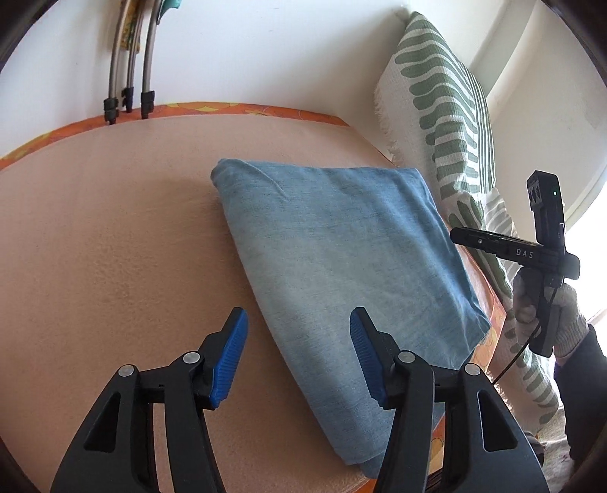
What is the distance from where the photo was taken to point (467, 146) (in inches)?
16.24

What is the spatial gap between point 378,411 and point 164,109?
1.565ft

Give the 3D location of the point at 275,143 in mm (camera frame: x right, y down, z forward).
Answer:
(-37, -156, 312)

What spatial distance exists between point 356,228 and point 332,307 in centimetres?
7.9

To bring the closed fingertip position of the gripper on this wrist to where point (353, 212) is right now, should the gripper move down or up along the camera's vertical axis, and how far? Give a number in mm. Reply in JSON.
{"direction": "up", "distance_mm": 69}

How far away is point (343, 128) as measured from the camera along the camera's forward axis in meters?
0.467

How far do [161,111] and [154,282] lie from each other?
1.038ft

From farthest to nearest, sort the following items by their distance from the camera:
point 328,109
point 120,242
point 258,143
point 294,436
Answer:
point 328,109 → point 258,143 → point 120,242 → point 294,436

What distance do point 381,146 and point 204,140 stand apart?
491 mm

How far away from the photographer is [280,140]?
324 mm

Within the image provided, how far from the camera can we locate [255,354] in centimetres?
14.1

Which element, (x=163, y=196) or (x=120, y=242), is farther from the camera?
(x=163, y=196)

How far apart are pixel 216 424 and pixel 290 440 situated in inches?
1.86

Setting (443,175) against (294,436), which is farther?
(443,175)

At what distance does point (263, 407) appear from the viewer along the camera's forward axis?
12.0 centimetres

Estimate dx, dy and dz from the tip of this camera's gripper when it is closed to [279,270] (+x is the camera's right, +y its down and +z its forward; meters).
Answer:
(-0.013, -0.022, 0.017)

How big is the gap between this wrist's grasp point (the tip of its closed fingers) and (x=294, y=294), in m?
0.014

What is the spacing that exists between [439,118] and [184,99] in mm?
498

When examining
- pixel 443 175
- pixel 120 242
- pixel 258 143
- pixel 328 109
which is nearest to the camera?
pixel 120 242

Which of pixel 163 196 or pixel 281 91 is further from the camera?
pixel 281 91

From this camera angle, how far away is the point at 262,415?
4.61 inches

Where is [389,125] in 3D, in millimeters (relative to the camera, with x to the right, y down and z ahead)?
(200, -281, 439)

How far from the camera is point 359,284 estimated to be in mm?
168

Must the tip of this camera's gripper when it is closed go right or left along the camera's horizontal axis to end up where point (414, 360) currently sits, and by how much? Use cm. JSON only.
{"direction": "right", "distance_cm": 4.1}

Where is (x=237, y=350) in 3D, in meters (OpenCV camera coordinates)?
(-0.027, 0.043, 0.092)

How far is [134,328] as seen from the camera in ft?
0.388

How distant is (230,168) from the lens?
0.576 feet
